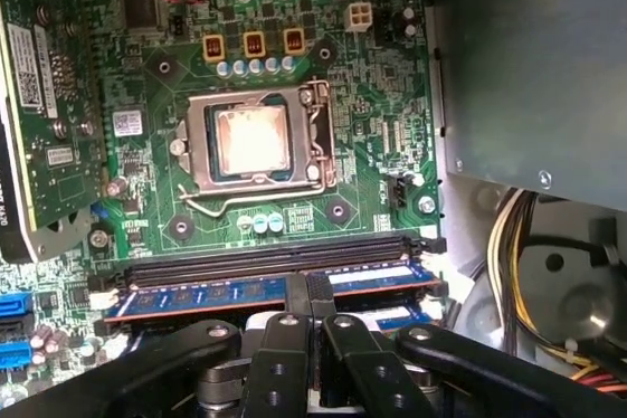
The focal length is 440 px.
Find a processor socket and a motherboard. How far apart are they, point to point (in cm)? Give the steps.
Processor socket: at (265, 140), depth: about 20.4 cm
Motherboard: at (208, 67), depth: about 20.5 cm
Offset across the image: about 4.3 cm
Depth offset = 20.5 - 20.4 = 0.1 cm
Distance = sqrt(offset across the image^2 + depth offset^2) = sqrt(4.3^2 + 0.1^2) = 4.3 cm
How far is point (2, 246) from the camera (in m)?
0.140
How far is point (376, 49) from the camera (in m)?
0.209
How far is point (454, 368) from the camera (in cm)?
9.6
